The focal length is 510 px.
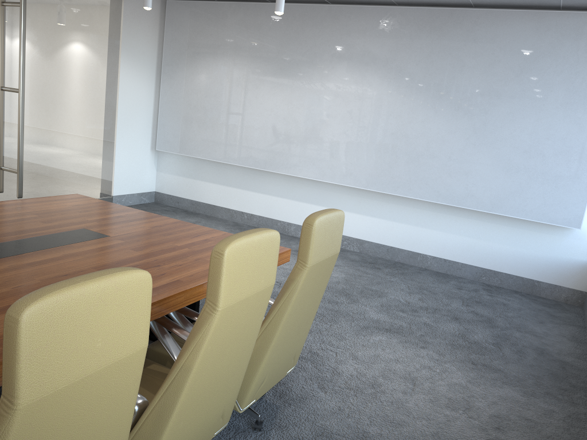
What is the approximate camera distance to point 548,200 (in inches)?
244

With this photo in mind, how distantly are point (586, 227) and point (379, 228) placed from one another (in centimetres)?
263

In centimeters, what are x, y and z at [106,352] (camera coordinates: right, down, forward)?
(-51, 36, 140)

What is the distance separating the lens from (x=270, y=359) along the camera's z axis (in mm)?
2752

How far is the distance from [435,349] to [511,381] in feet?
2.17

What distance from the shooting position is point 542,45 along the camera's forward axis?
6.02 meters

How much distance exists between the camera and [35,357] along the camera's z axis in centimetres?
119

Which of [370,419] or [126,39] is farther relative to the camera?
[126,39]

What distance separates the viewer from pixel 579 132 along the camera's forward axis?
19.6 ft

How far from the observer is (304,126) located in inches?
297

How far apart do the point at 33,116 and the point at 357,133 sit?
442 centimetres

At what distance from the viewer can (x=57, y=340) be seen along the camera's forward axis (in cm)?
124

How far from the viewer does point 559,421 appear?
3627mm

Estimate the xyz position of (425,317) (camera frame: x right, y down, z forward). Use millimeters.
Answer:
(1371, 1019, 5297)

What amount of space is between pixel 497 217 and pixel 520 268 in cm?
72

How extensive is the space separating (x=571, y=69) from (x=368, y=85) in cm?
246

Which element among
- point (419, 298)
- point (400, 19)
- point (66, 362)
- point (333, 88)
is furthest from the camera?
point (333, 88)

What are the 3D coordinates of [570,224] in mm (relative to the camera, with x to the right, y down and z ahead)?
(3332, 59, 6125)

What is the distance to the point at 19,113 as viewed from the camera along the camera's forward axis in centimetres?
641

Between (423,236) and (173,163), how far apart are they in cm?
452

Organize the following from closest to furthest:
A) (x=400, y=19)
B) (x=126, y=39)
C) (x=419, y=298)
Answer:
1. (x=419, y=298)
2. (x=400, y=19)
3. (x=126, y=39)

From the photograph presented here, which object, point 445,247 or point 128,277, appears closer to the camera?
point 128,277

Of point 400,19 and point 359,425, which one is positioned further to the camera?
point 400,19
